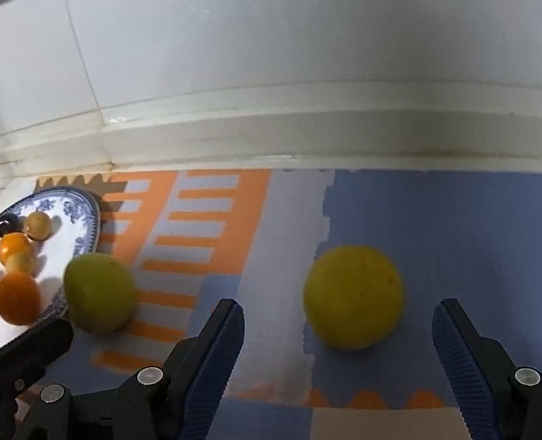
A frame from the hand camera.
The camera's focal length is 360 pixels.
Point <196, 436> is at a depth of 0.073 meters.
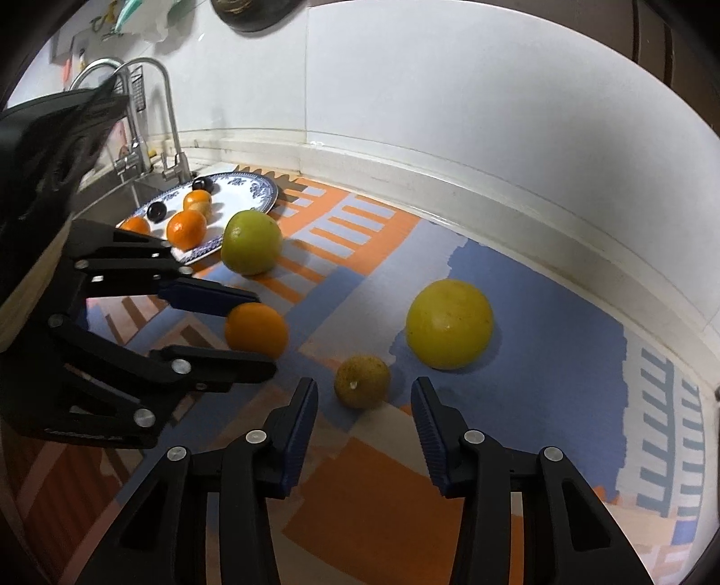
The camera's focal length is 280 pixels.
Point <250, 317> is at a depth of 0.130 meters.
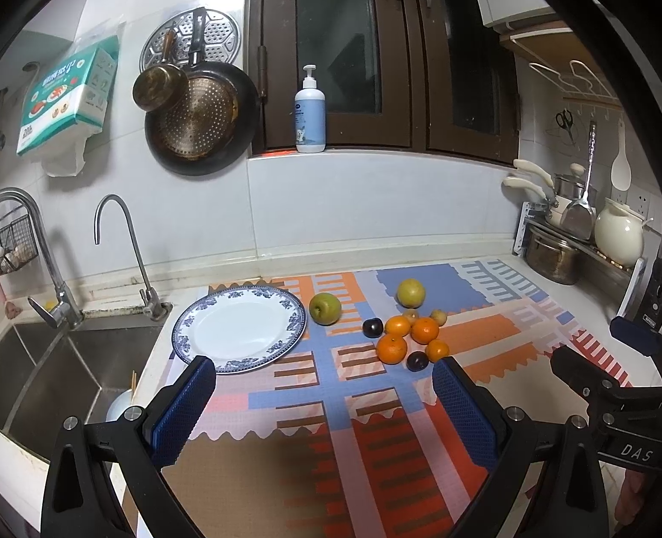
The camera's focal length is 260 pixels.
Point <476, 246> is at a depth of 0.620 meters.
